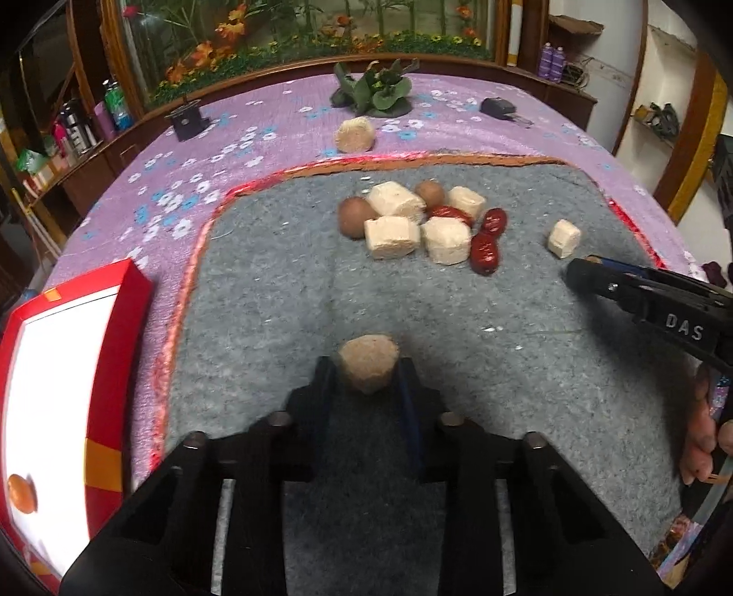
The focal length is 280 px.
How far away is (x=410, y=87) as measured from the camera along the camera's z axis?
0.308 meters

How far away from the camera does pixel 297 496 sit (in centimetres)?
9.7

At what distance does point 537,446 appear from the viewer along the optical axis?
0.062 meters

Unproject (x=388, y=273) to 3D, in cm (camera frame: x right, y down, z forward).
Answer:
(1.3, -1.5, 16.6)

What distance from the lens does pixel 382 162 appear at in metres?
0.232

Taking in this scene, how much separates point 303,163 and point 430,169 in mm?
125

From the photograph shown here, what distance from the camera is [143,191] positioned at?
0.913ft

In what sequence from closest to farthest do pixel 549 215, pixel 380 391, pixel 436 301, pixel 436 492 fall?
pixel 436 492 < pixel 380 391 < pixel 436 301 < pixel 549 215

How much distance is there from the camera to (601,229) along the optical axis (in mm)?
188

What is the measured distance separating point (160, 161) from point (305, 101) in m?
0.275

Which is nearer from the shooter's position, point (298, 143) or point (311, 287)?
point (311, 287)

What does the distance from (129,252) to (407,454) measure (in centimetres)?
29.4

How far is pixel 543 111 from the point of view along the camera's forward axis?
38.9 cm

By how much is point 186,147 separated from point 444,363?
48.6 centimetres

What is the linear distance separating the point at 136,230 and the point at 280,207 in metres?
0.185

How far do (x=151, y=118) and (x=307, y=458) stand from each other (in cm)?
157.6

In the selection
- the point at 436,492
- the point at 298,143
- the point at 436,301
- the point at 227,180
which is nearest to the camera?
the point at 436,492

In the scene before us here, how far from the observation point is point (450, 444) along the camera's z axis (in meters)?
0.070

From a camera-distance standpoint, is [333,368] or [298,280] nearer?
[333,368]

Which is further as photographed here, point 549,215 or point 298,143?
point 298,143

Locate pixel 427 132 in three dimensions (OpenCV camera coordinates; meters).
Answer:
(0.074, -0.199, 0.294)

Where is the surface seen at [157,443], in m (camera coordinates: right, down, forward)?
(-0.111, 0.077, 0.105)

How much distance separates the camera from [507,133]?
31.0 centimetres
